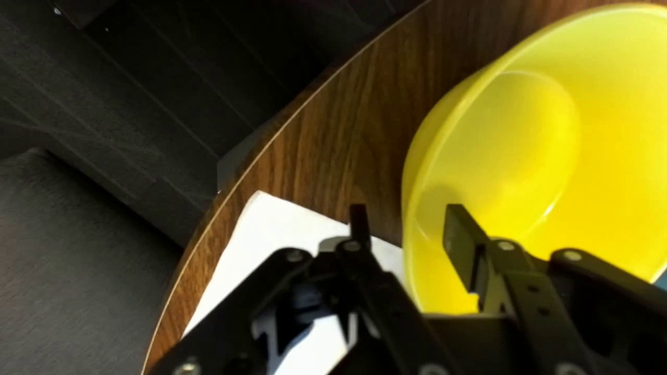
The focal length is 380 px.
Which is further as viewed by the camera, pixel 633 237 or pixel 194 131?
pixel 194 131

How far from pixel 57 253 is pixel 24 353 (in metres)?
0.230

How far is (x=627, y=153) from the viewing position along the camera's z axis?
0.705 feet

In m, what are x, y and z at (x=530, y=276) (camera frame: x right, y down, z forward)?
(0.052, 0.023, 0.102)

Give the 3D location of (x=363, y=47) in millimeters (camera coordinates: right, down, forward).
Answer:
(14, -72, 193)

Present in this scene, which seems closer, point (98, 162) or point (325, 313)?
point (325, 313)

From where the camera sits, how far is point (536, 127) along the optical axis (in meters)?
0.227

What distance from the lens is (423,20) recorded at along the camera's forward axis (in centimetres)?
19.6

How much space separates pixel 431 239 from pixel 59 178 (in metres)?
1.019

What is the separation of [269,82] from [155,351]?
1.026 meters

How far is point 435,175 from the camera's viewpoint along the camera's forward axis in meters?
0.226

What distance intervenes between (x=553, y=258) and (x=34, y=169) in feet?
3.640

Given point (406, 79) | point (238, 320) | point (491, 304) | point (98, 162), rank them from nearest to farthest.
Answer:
point (238, 320) → point (491, 304) → point (406, 79) → point (98, 162)

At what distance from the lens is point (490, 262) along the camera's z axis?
12.1cm

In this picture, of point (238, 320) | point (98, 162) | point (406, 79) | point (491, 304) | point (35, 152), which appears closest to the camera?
point (238, 320)

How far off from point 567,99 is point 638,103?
32 mm

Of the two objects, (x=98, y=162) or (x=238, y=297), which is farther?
(x=98, y=162)

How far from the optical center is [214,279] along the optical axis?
20.8 centimetres

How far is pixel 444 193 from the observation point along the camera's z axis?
0.760 ft

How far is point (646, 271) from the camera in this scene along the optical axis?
21.7 cm

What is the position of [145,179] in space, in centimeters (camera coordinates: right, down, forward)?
(-57.5, -2.7, 115.4)

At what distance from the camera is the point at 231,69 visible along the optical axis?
1114 millimetres

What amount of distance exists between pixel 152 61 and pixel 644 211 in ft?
3.771
